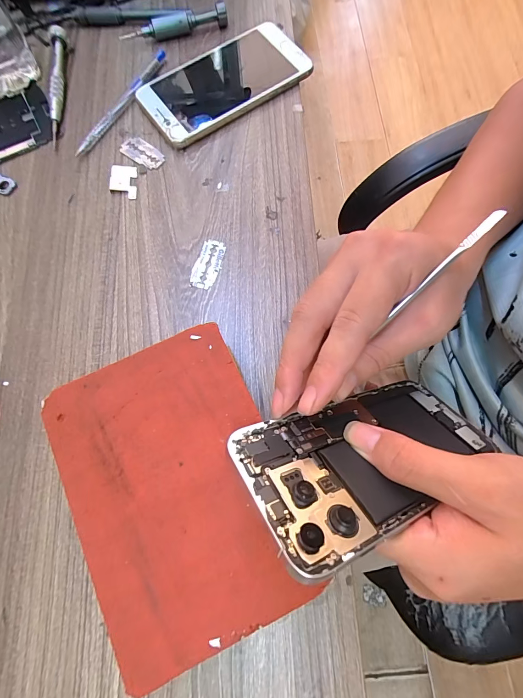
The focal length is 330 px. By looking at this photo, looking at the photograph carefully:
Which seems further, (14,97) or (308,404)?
(14,97)

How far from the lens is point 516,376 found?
0.901 feet

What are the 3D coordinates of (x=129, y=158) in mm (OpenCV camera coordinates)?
(-117, -169, 294)

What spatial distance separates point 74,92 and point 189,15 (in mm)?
136

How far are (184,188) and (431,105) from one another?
4.744ft

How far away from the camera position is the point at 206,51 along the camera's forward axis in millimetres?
315

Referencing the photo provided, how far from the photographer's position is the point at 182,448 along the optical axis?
0.615 ft

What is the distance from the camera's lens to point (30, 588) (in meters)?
0.206

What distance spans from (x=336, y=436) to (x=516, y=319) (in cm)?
18.0

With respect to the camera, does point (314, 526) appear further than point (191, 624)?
No

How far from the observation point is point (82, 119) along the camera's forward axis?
31.0 centimetres

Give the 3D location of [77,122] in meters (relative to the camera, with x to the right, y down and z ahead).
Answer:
(-0.171, -0.211, 0.307)

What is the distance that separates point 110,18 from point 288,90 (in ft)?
0.680

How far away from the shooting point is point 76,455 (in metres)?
0.187

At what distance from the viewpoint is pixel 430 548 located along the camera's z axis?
0.483 feet

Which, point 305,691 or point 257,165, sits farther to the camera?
point 257,165

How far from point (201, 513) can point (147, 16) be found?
1.512ft

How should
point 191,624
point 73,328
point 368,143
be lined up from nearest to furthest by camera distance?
point 191,624 → point 73,328 → point 368,143

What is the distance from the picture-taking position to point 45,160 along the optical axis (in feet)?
0.971

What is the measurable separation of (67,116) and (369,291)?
0.332 meters

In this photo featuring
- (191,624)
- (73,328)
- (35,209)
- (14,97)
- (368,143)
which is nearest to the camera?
(191,624)

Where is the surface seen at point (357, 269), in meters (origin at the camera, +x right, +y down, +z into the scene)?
(0.054, -0.044, 0.185)

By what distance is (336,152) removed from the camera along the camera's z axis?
1.195 meters
